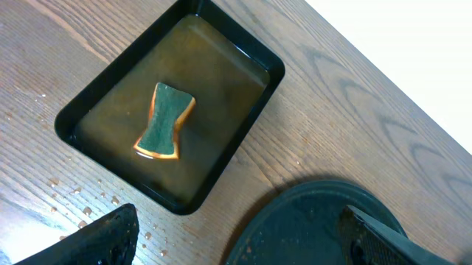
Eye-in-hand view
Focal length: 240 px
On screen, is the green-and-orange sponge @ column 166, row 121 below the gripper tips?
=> No.
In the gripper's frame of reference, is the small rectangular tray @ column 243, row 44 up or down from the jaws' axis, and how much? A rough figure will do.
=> Up 3cm.
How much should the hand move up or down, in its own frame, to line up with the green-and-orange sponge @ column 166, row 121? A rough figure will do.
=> Down 5cm.
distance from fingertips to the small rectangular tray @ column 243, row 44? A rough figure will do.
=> 33cm.
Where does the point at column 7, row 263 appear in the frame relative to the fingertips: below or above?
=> Below.
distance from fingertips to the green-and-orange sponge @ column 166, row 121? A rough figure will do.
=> 23cm.
